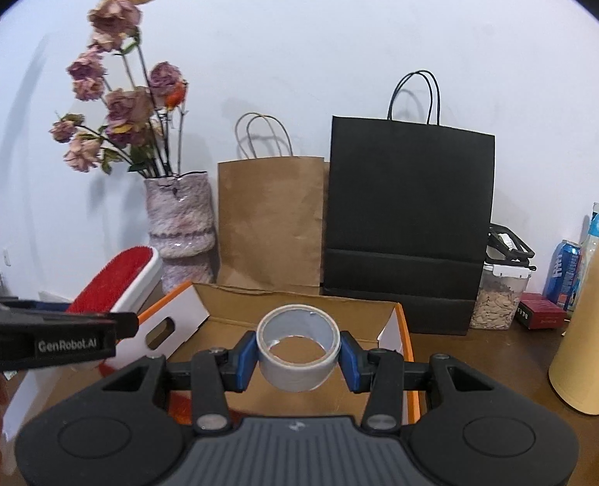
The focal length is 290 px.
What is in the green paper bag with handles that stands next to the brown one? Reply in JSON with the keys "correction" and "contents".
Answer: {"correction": "The bag next to the brown one is black, not green.", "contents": "not visible"}
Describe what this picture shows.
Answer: A black gripper holds a roll of tape in front of an open box on a brown table, with flowers in a vase, paper bags and other items along a white wall.
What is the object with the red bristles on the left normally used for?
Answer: Brushing or cleaning surfaces
Would the jar @ x=499, y=296 be farther from the viewpoint than the spot at x=213, y=406? Return JSON.
Answer: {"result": true}
Which of the spot at x=307, y=402 or the grey tape roll @ x=297, y=348 is the shorter distance from the camera? Return JSON.
Answer: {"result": "spot at x=307, y=402"}
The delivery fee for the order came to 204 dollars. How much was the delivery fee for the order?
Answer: The delivery fee was 204 dollars.
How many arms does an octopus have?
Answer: An octopus has eight arms.
